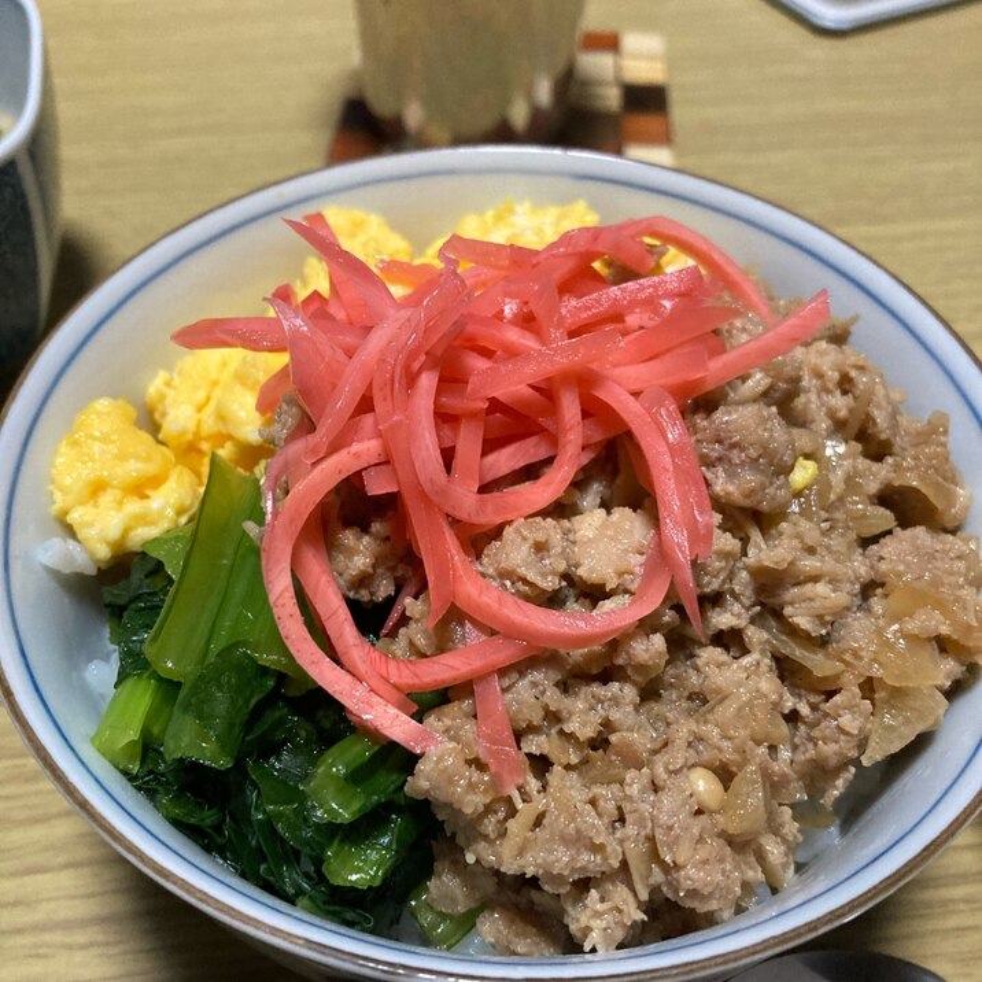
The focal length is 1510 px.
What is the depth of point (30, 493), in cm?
21.5
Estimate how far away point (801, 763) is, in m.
0.195
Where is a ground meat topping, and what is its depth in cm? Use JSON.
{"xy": [683, 701], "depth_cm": 19.6}
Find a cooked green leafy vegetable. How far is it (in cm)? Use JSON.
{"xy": [253, 730], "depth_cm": 20.0}
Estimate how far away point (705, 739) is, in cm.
18.9
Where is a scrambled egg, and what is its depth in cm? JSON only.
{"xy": [221, 398], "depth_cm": 23.4}
